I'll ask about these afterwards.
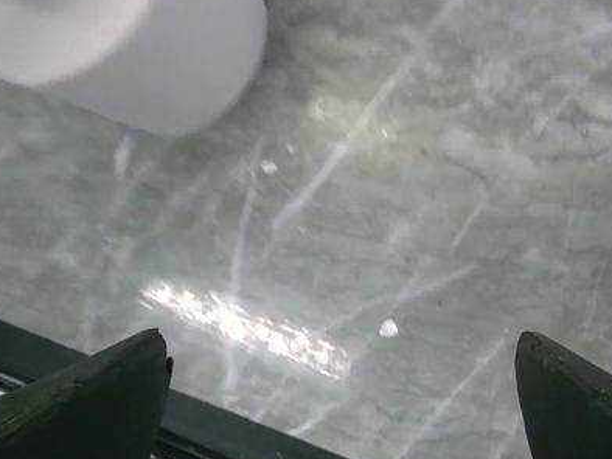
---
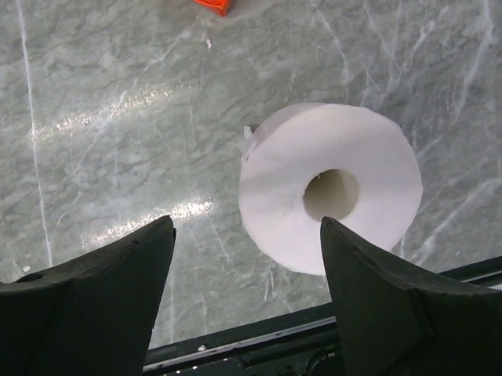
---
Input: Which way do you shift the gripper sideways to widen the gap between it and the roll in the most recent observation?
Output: left
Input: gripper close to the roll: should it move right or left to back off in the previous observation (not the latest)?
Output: right
